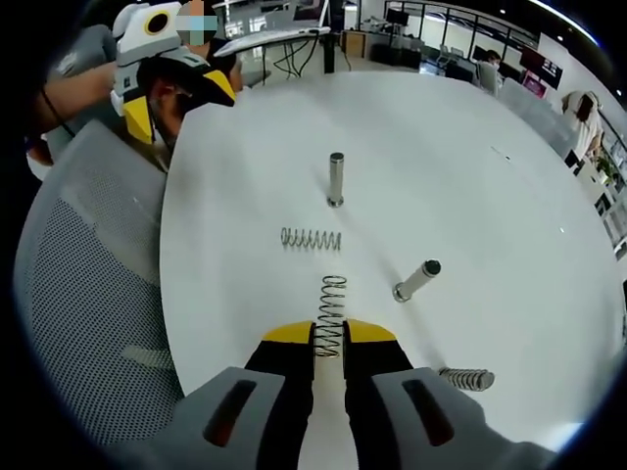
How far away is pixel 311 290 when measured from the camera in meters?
0.159

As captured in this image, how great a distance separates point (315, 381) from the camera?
120 mm

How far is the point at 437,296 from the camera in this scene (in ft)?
0.497

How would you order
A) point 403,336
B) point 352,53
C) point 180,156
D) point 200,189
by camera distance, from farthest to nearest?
point 352,53 > point 180,156 > point 200,189 > point 403,336

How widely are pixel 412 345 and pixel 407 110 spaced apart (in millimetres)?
401

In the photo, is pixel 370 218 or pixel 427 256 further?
pixel 370 218

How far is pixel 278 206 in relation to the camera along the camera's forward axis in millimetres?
207

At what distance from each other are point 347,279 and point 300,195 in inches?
3.97

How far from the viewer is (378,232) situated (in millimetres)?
187

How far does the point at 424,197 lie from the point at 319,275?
145mm

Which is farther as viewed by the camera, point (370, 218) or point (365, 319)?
point (370, 218)

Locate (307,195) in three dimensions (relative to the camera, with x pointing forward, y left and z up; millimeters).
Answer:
(214, 17, 36)

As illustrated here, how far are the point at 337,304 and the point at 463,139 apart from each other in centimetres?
36.3

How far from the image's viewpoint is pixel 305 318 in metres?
0.147

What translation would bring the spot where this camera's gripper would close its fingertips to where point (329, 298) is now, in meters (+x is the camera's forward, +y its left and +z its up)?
(0.030, -0.001, 0.008)

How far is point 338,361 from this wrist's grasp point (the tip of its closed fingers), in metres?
0.035

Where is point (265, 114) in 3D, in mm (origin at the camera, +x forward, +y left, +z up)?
(330, 107, 213)

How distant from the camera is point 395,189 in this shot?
21.8 centimetres

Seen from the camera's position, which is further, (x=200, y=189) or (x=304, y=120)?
(x=304, y=120)

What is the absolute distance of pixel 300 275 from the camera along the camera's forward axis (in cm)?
16.6

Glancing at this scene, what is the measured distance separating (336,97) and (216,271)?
390 millimetres

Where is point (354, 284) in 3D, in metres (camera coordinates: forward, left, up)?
(0.161, -0.025, -0.044)

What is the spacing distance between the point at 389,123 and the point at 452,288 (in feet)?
0.895

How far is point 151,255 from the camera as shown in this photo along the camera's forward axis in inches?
7.21

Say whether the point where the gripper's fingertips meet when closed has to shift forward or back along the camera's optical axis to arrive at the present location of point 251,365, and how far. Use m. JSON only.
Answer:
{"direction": "back", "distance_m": 0.065}

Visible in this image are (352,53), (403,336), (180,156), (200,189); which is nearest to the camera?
(403,336)

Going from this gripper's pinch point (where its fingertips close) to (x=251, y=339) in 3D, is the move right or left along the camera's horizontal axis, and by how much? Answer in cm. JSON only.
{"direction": "left", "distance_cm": 5.9}
